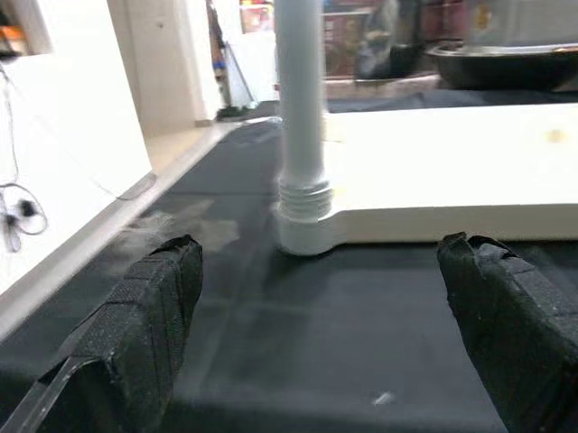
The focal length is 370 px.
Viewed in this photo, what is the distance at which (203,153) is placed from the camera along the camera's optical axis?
0.485m

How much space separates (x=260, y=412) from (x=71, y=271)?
19.3 cm

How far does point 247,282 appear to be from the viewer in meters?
0.255

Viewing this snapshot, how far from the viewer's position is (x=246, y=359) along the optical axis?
19.7 centimetres

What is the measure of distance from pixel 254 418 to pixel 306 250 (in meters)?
0.128

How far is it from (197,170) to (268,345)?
279 millimetres

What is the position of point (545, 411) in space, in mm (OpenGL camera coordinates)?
(46, -36, -64)

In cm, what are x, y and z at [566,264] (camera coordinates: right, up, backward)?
(19.0, -3.9, -24.5)

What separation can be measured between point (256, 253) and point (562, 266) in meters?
0.213

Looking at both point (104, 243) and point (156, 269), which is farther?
point (104, 243)

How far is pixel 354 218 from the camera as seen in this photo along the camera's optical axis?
0.905ft

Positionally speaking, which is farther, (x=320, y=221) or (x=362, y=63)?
(x=362, y=63)

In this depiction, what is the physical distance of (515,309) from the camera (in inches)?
2.78

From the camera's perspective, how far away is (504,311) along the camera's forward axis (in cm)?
7.3

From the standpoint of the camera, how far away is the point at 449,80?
803 mm

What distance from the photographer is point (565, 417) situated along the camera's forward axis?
61 mm

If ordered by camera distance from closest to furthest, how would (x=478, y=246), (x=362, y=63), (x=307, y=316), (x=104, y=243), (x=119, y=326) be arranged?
(x=119, y=326) → (x=478, y=246) → (x=307, y=316) → (x=104, y=243) → (x=362, y=63)

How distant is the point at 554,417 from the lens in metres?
0.063

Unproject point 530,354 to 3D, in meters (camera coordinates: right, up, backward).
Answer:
(0.045, -0.027, -0.067)

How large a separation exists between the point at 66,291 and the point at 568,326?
11.36 inches

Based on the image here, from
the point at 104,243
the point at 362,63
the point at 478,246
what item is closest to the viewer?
the point at 478,246

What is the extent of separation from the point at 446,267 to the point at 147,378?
0.076 meters

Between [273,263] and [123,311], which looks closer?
[123,311]
